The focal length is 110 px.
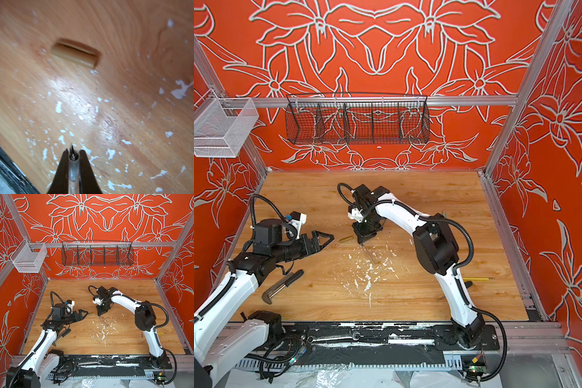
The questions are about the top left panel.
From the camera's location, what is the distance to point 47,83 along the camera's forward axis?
14.9cm

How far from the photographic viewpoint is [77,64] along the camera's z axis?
132mm

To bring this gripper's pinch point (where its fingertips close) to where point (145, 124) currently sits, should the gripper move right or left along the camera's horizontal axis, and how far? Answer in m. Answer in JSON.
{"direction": "right", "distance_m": 0.074}

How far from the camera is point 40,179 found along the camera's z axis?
0.24 m

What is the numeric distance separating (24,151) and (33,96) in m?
0.14

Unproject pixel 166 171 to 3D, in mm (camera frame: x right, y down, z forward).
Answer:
(80, 83, 153)

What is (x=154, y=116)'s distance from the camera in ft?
0.44

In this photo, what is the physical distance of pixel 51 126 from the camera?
0.17 meters

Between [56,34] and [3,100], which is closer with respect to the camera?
[56,34]

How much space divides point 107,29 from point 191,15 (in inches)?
2.54

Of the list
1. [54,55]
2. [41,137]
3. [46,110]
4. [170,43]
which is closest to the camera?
[170,43]

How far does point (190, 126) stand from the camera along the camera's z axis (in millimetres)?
130

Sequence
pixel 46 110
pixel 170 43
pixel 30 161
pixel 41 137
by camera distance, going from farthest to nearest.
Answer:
pixel 30 161, pixel 41 137, pixel 46 110, pixel 170 43

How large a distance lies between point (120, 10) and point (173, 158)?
0.16 metres

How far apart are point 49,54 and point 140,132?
0.14 m

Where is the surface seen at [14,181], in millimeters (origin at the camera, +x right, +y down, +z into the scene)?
(-238, 230, 278)

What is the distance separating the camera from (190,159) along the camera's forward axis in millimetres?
142

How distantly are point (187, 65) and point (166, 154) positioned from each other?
0.09m

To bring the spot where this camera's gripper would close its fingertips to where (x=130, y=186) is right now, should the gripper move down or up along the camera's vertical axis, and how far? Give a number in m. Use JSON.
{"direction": "down", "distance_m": 0.072}

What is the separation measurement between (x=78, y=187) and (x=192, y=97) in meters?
0.12

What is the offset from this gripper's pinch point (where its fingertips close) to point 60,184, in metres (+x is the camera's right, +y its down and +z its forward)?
(0.001, -0.002, -0.035)

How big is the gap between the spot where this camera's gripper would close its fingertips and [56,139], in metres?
0.10

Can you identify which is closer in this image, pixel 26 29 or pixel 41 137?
pixel 26 29

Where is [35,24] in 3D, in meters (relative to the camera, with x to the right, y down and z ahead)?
(-0.080, -0.089, 0.125)

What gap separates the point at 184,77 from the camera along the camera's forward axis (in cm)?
11.7

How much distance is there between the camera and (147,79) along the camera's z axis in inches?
4.83
